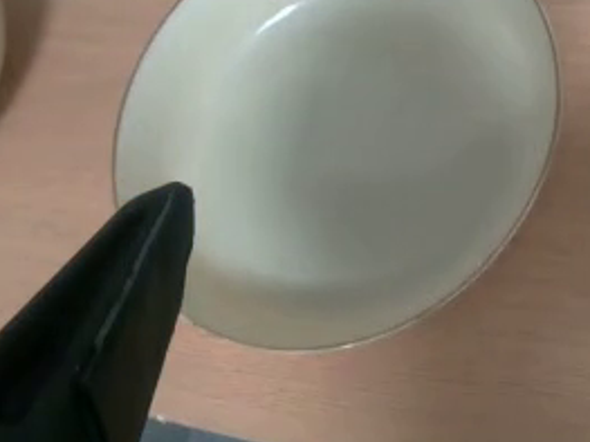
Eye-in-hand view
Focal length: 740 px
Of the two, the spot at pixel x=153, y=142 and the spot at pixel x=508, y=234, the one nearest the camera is the spot at pixel x=508, y=234.
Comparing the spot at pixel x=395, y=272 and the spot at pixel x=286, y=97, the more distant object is the spot at pixel x=286, y=97.
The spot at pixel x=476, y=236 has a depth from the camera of 0.198 m.
